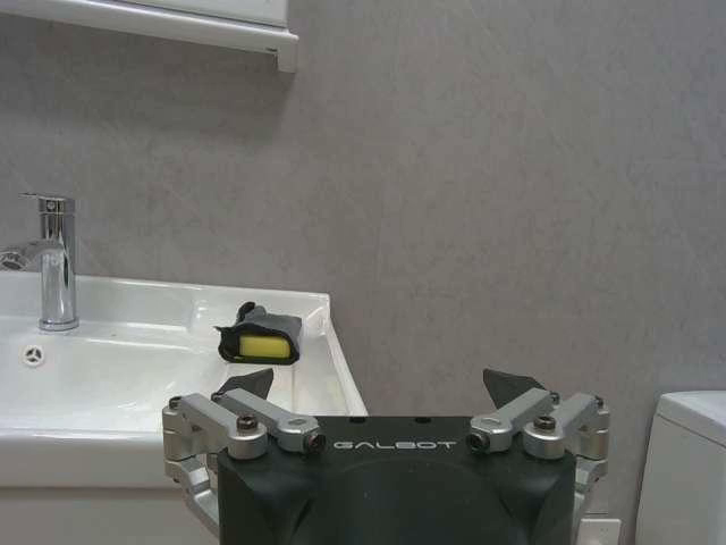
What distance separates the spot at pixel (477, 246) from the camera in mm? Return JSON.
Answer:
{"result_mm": 801}
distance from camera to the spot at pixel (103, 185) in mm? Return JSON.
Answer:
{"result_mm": 702}
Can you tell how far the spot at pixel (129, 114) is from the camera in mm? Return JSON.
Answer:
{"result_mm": 697}
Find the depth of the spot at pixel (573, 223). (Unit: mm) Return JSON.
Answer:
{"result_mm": 822}
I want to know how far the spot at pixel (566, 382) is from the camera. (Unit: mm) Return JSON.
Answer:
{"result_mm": 852}
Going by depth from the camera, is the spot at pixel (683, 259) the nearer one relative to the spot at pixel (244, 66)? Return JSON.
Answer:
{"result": false}
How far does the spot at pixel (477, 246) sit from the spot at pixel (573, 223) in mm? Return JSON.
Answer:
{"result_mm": 194}
